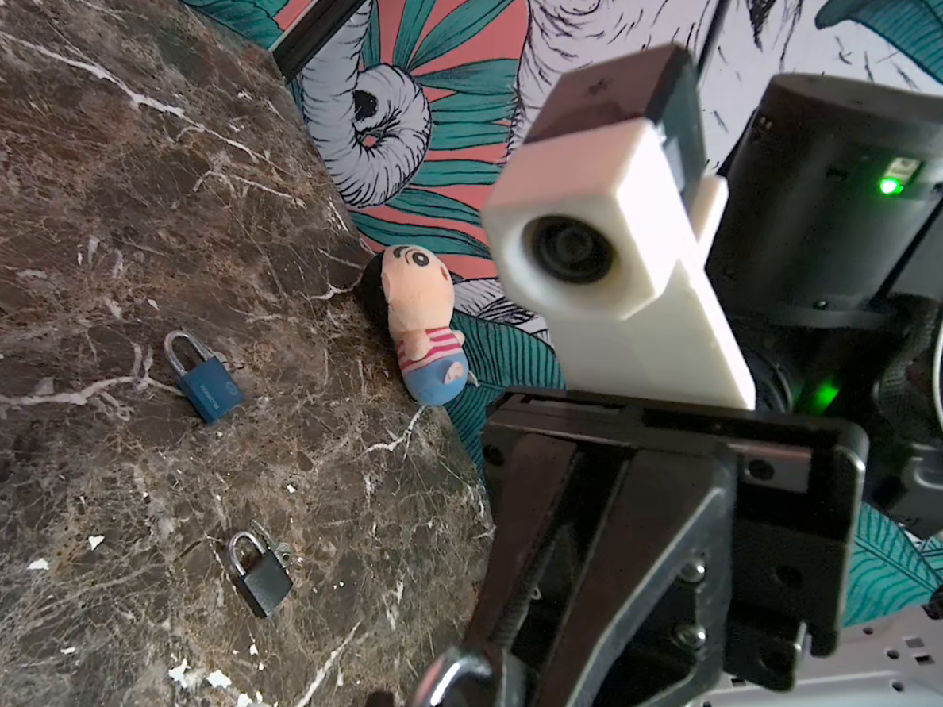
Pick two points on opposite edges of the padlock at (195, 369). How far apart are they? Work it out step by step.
Physical span ≈ 6.7 cm
Edge pixels: (169, 333), (228, 412)
Apparent span = √((228 - 169)² + (412 - 333)²) = 99 px
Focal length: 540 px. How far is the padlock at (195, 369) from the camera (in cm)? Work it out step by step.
Depth = focal length · physical span / apparent span = 540 · 6.7 / 99 = 36.5 cm
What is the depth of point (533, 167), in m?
0.109
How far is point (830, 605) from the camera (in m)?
0.134
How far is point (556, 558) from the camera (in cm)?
13.3
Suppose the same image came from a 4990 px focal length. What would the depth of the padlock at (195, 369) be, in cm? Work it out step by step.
Depth = focal length · physical span / apparent span = 4990 · 6.7 / 99 = 337.7 cm
